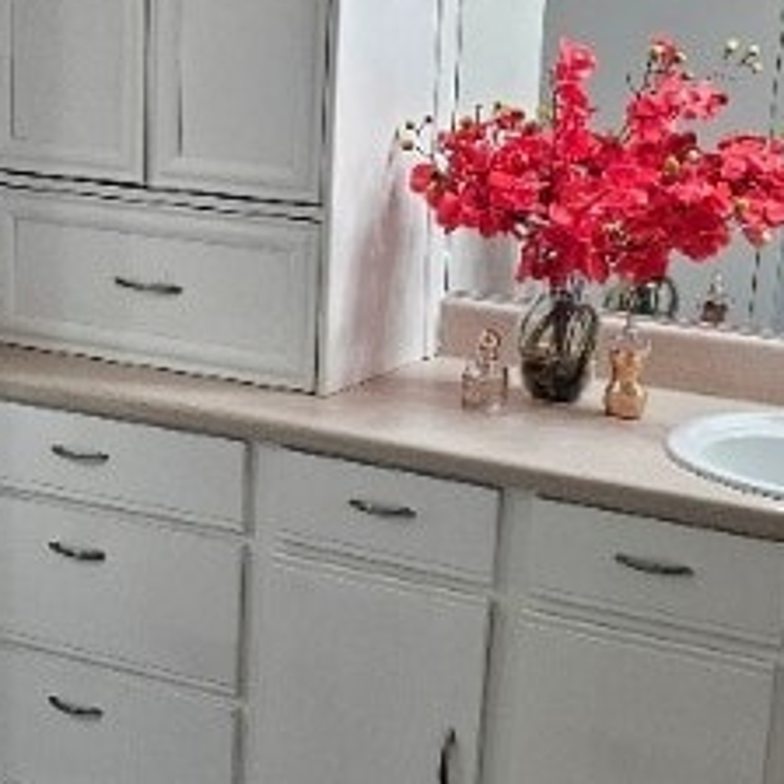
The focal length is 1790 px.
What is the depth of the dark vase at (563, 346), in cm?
267.4
